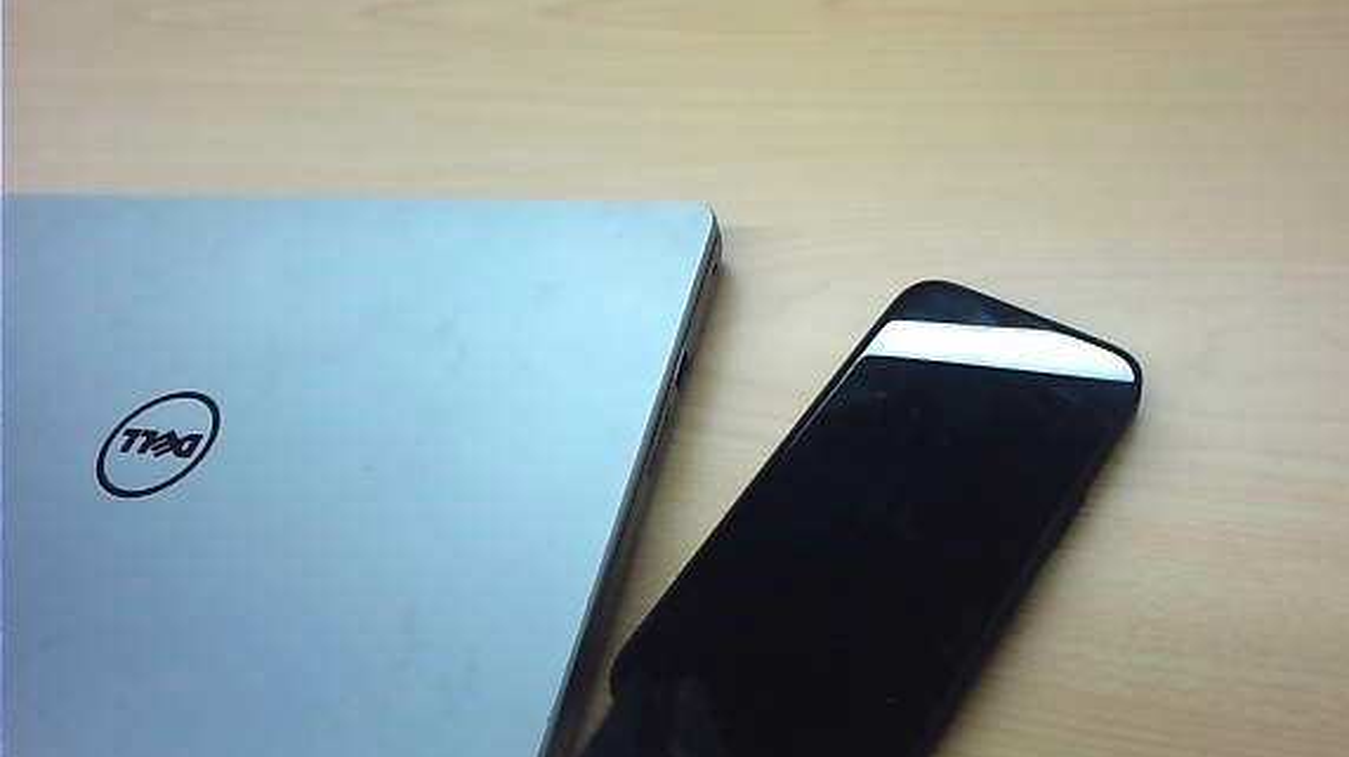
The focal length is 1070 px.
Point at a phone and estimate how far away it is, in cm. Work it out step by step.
Location: (920, 527)
Endpoints: (760, 470), (1002, 626)
Apparent size = √((1002 - 760)² + (626 - 470)²) = 288 px
Physical size ≈ 8.0 cm
Distance from the camera = focal length · physical size / apparent size = 1070 · 8.0 / 288 = 29.7 cm
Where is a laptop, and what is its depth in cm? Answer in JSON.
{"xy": [333, 501], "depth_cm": 31.7}
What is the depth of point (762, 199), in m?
0.40
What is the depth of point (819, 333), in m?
0.35
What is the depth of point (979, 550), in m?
0.28
